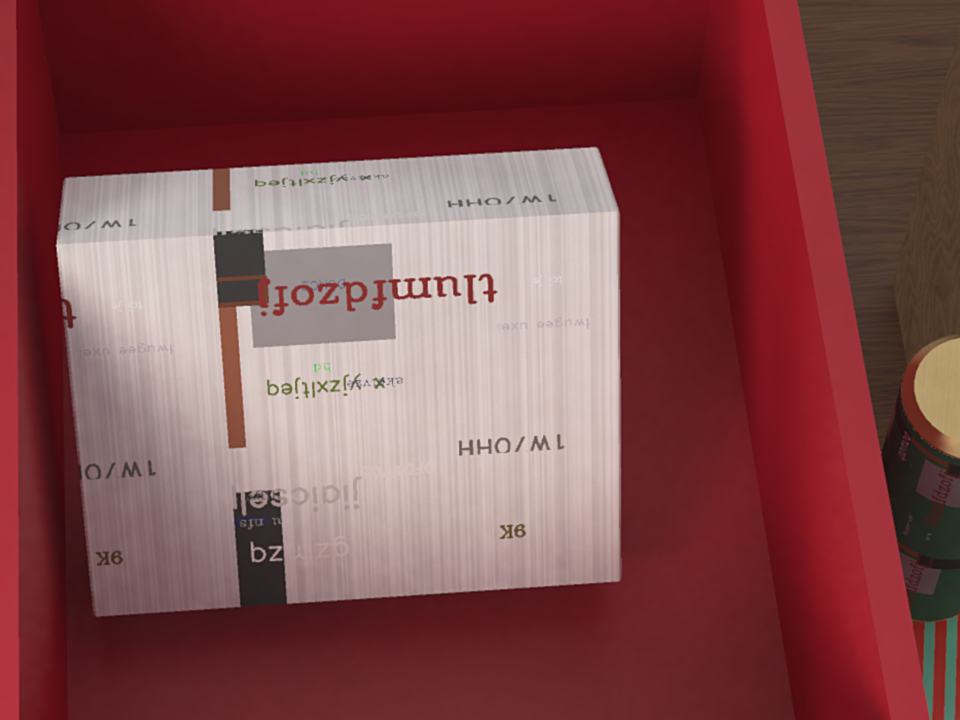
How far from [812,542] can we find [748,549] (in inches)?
3.97

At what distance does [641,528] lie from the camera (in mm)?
1141

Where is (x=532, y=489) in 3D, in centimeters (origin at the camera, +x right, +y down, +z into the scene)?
(1.9, 4.8, 107.2)

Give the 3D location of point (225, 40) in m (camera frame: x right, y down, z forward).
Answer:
(-0.105, -0.132, 1.191)

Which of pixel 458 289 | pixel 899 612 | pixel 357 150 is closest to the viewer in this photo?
pixel 899 612

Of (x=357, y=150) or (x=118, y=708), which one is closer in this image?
(x=118, y=708)

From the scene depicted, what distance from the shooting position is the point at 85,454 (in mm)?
1049

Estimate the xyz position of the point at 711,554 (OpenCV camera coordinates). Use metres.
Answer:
(0.091, 0.077, 1.136)

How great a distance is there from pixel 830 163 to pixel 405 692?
1310 millimetres

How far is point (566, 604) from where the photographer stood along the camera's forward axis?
3.684 ft

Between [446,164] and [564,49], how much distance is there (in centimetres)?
16.6

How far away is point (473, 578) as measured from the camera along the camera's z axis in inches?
42.77

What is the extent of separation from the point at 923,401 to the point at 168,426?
0.890 ft

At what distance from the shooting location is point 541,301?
103.8 centimetres

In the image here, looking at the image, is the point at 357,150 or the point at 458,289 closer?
the point at 458,289

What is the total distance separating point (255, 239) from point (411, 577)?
0.15m

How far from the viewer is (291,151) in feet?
4.05

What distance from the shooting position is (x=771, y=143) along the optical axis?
107.2 cm

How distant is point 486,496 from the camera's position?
1071 mm

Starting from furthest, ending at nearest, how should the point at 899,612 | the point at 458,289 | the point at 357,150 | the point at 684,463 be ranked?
the point at 357,150 > the point at 684,463 > the point at 458,289 > the point at 899,612

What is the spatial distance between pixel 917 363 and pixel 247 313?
24.0 centimetres

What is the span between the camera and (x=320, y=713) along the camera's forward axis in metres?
1.10
